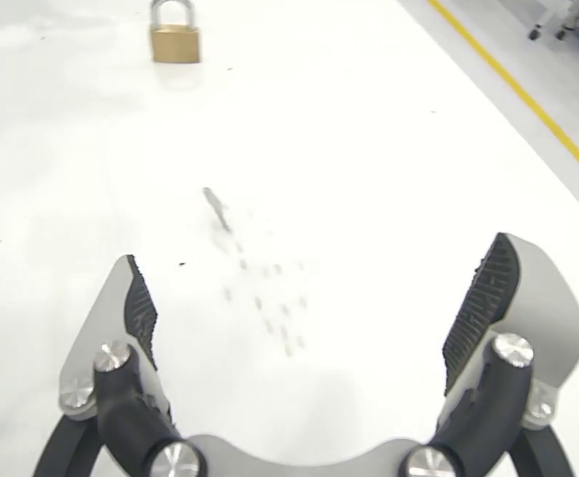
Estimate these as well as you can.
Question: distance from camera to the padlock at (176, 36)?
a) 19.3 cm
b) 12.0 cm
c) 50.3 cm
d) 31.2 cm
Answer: d)

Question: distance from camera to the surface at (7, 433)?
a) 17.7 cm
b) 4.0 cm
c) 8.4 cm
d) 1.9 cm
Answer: a)

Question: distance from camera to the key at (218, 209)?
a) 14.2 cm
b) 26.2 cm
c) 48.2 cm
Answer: b)

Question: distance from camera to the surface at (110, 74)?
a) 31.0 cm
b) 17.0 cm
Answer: a)

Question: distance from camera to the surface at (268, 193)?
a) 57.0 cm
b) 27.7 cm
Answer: b)

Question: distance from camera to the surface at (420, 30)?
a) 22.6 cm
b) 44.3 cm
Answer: b)

